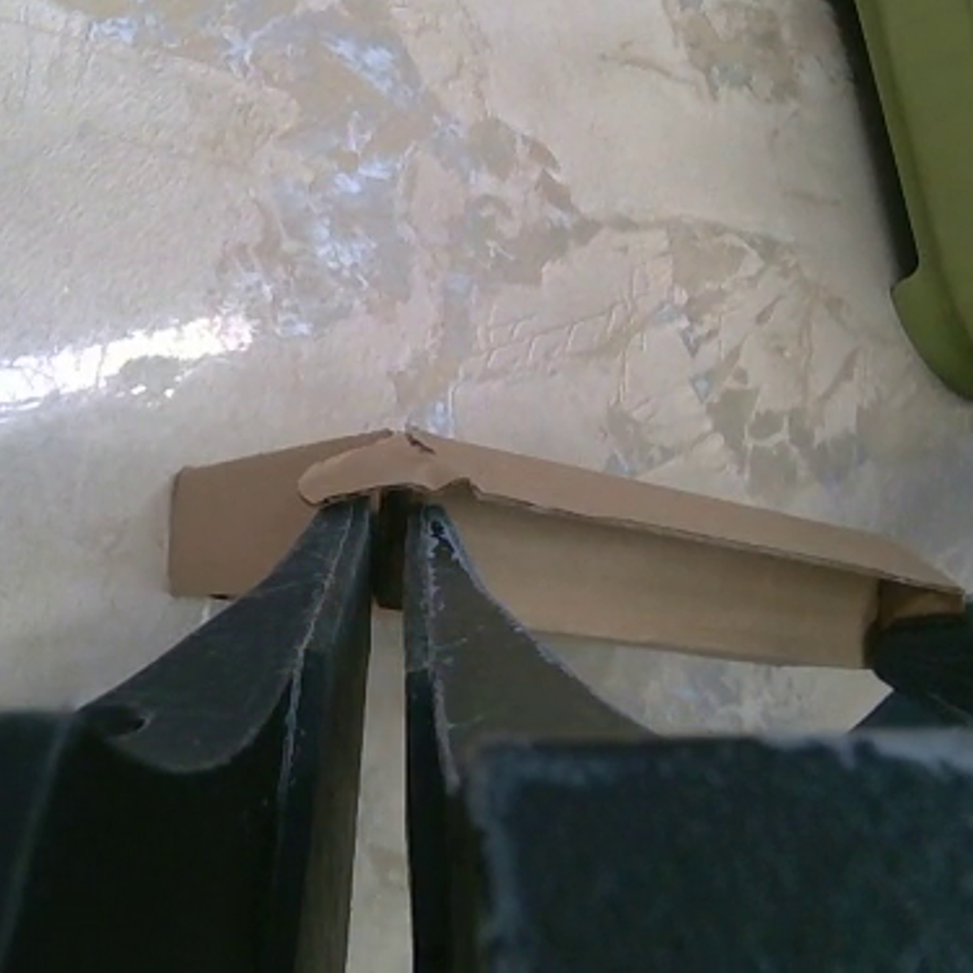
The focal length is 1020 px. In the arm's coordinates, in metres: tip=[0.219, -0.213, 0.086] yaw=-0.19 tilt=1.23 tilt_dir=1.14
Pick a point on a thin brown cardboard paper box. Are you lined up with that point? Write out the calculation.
Thin brown cardboard paper box: at (592, 556)
Spot straight below the gripper: (223, 565)
Offset right in the image ≈ 0.044 m
Offset up in the image ≈ -0.002 m
Image right, in the arm's axes = (cos(yaw), sin(yaw)) = (cos(-0.19), sin(-0.19)) = (0.982, -0.189)
Image up, in the arm's axes = (-sin(yaw), cos(yaw)) = (0.189, 0.982)
Move = offset right · image right + offset up · image up = 0.044 · (0.982, -0.189) + (-0.002) · (0.189, 0.982) = (0.043, -0.010) m
Target = tip + move = (0.219, -0.213) + (0.043, -0.010) = (0.262, -0.223) m
Distance to move = √(0.043² + (-0.010)²) = 0.044 m
Lined up (within 0.02 m)? 0.044 ≥ 0.02, so no
